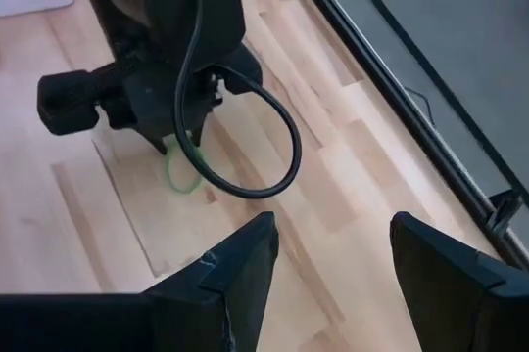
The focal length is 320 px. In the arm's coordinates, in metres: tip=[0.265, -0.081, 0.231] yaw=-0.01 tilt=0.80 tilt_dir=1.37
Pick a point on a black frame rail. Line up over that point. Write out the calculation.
Black frame rail: pixel (492, 210)
Spot straight below the gripper: (274, 286)
Offset right in the picture ≈ 0.277 m
Offset up in the picture ≈ 0.099 m
Picture right, in the arm's axes = (cos(yaw), sin(yaw)) = (cos(-0.01), sin(-0.01)) = (1.000, -0.010)
Picture up, in the arm's axes = (-sin(yaw), cos(yaw)) = (0.010, 1.000)
Move = offset right · picture right + offset up · picture up = 0.277 · (1.000, -0.010) + 0.099 · (0.010, 1.000) = (0.278, 0.096) m
New position = tip + move = (0.265, -0.081) + (0.278, 0.096) = (0.543, 0.015) m
Length of the move = √(0.278² + 0.096²) = 0.294 m
Lined up before moving (within 0.02 m)? 0.294 ≥ 0.02, so no
